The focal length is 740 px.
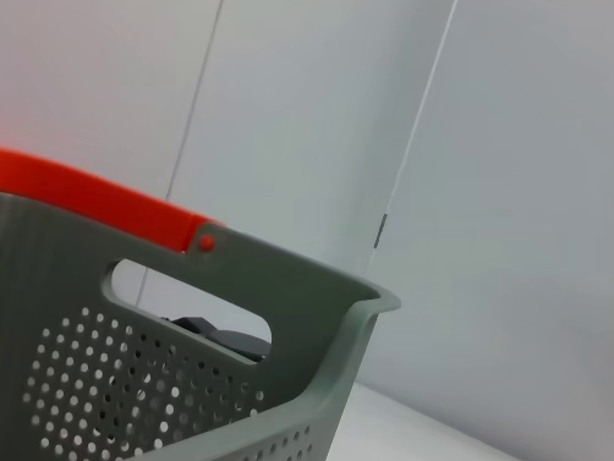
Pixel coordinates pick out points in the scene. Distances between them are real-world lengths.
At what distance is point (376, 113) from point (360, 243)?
0.493ft

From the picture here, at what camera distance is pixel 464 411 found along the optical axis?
0.82 metres

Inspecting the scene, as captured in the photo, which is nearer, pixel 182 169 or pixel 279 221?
pixel 182 169

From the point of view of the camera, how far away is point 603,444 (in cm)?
76.1

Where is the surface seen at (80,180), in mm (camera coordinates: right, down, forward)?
(-128, -28, 428)

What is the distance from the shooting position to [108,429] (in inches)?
16.21

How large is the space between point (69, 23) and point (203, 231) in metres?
0.15

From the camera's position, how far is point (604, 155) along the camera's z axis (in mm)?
769

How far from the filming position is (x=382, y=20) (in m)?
0.74

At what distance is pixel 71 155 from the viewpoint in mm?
470

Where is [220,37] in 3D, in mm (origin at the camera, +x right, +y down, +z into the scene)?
(-63, -141, 553)

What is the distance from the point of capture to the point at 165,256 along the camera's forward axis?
40.6cm

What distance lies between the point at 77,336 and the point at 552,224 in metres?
0.54

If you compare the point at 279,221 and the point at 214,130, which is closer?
the point at 214,130

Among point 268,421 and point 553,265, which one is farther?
point 553,265

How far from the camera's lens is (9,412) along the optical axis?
1.415 ft

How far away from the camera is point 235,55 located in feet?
1.88

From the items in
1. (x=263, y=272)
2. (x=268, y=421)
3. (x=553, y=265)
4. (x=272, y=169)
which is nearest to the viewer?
(x=268, y=421)

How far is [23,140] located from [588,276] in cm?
57.4

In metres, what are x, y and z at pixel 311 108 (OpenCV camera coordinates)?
(0.004, -0.111, 0.681)

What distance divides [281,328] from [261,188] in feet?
0.96

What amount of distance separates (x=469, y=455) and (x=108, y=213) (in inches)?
19.01

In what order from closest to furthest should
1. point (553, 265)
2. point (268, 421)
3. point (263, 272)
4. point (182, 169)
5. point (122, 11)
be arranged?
point (268, 421), point (263, 272), point (122, 11), point (182, 169), point (553, 265)
